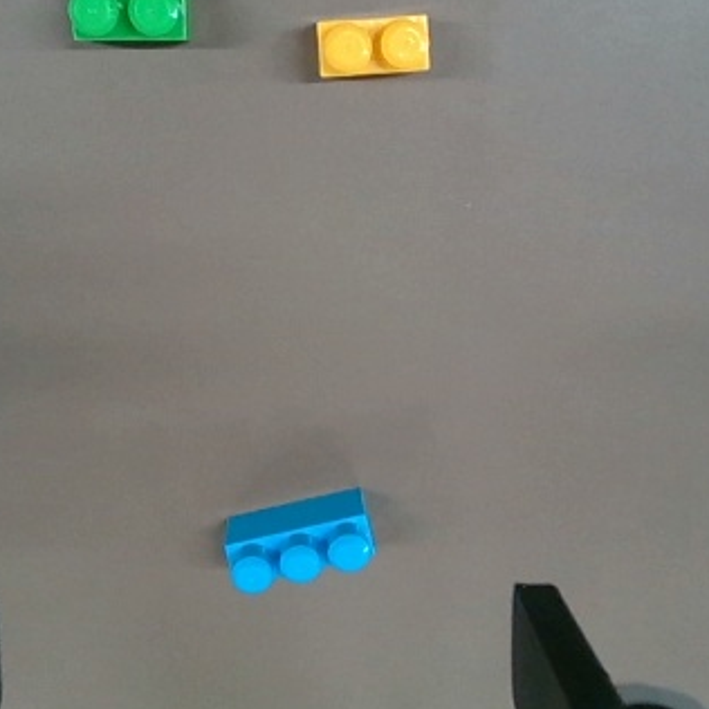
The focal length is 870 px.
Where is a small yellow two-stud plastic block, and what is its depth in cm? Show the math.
Pixel: (355, 45)
Opposite edges: (320, 50), (430, 42)
Apparent span = √((430 - 320)² + (50 - 42)²) = 110 px
Real span ≈ 6.2 cm
Distance from the camera = focal length × real span / apparent span = 870 × 6.2 / 110 = 49.0 cm
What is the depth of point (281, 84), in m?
0.532
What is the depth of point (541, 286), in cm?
56.9
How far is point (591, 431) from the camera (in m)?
0.596
